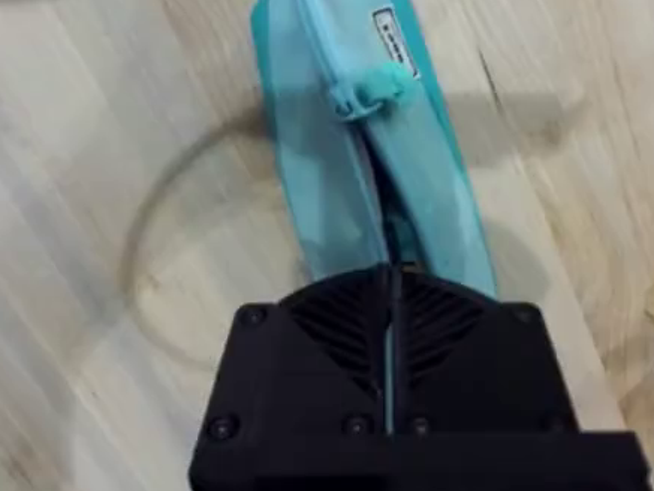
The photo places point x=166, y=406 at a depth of 330 mm.
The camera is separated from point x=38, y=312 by 314 mm.
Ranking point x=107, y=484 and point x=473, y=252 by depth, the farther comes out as point x=107, y=484.
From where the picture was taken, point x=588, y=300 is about 313 mm away.
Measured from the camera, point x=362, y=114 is 200 mm away.
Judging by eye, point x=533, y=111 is 285 mm from the camera.
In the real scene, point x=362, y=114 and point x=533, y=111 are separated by 132 mm, point to point.
